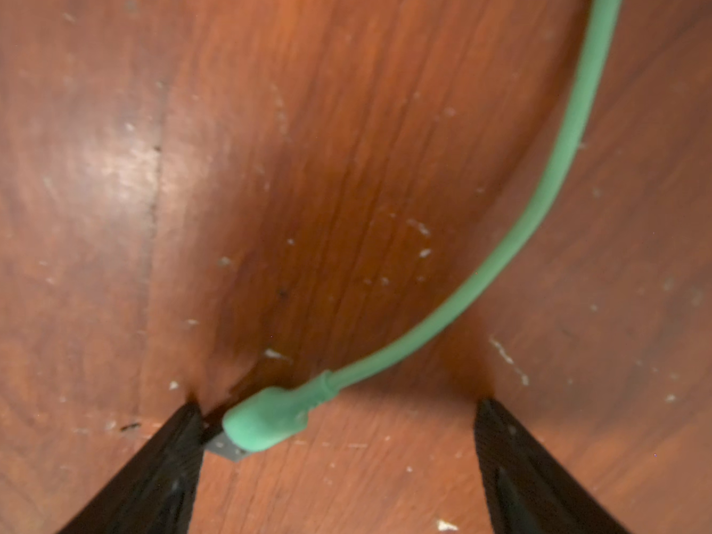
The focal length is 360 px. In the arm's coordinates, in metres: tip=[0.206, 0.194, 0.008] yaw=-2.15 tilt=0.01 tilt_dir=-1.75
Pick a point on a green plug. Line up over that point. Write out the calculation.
Green plug: pixel (268, 424)
Spot straight below the gripper: (333, 417)
Gap right in the picture ≈ -0.016 m
Gap up in the picture ≈ 0.003 m
Picture right, in the arm's axes = (cos(yaw), sin(yaw)) = (cos(-2.15), sin(-2.15)) = (-0.547, -0.837)
Picture up, in the arm's axes = (-sin(yaw), cos(yaw)) = (0.837, -0.547)
Move = gap right * picture right + gap up * picture up = -0.016 * (-0.547, -0.837) + 0.003 * (0.837, -0.547) = (0.011, 0.012) m
Goal = tip + move = (0.206, 0.194) + (0.011, 0.012) = (0.217, 0.206) m
Distance to move = sqrt(0.011^2 + 0.012^2) = 0.016 m
Lined up before moving (within 0.02 m)? 0.016 < 0.02, so yes
